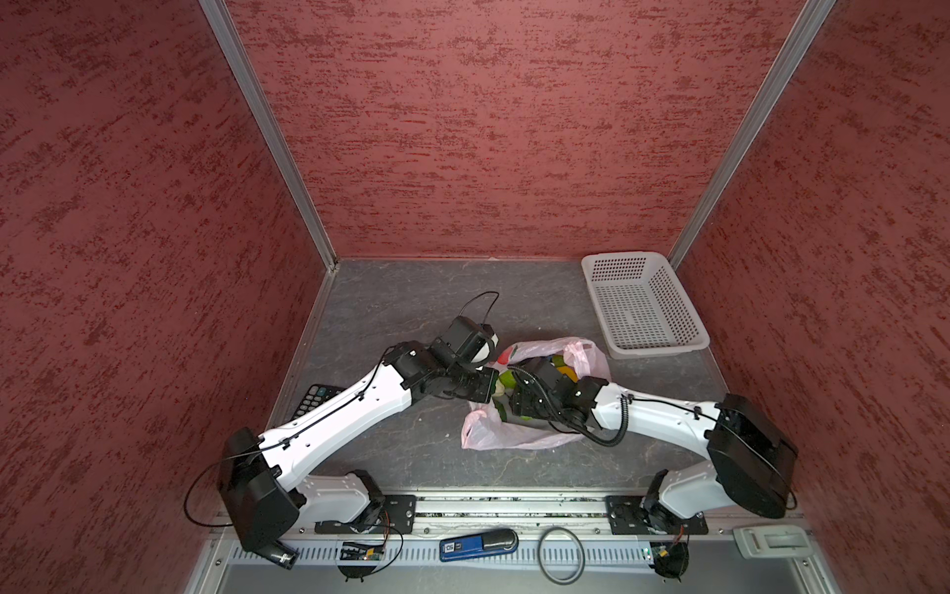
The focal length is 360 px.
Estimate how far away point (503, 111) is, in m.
0.876
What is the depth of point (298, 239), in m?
1.084
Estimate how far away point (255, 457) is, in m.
0.455
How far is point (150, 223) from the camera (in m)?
0.596
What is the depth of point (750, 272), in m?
0.927
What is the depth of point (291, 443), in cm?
42.1
